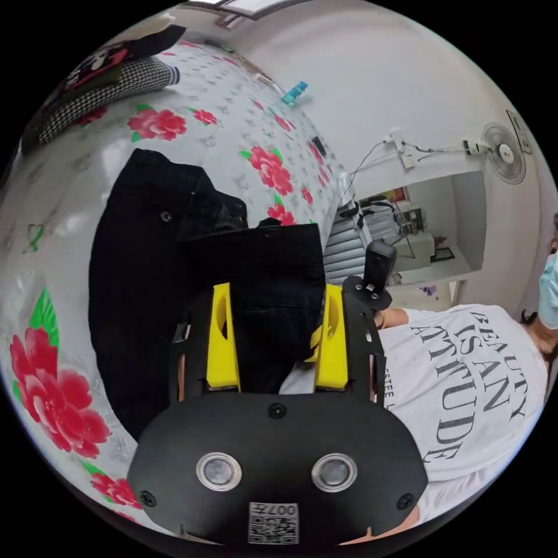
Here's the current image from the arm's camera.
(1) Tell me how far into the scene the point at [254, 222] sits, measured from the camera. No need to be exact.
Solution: Approximately 363 mm.
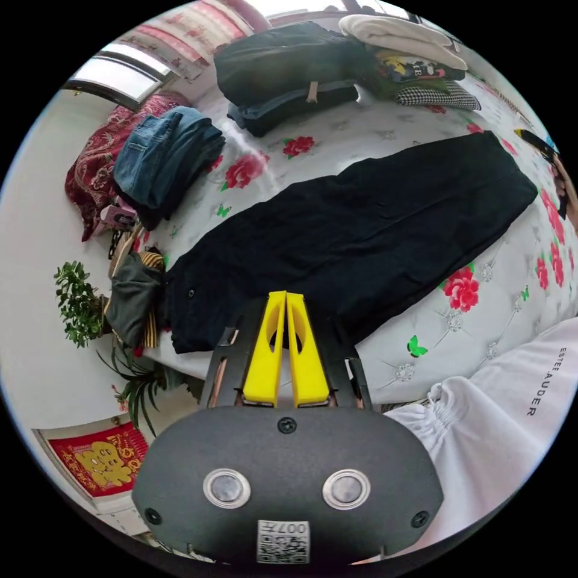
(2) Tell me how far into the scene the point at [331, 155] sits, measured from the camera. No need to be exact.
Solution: Approximately 319 mm.
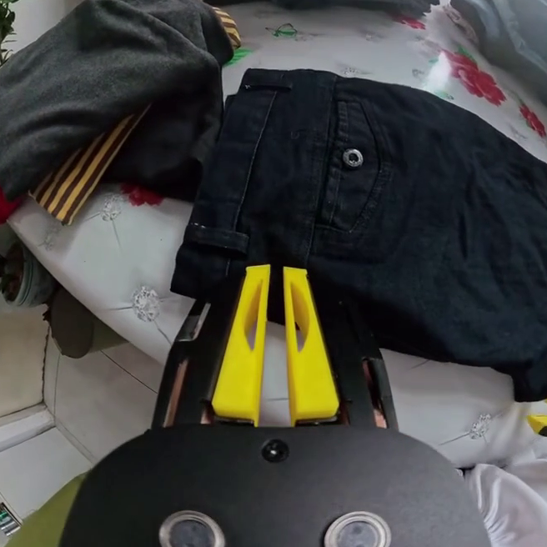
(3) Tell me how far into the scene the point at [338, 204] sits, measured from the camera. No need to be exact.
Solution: Approximately 146 mm.
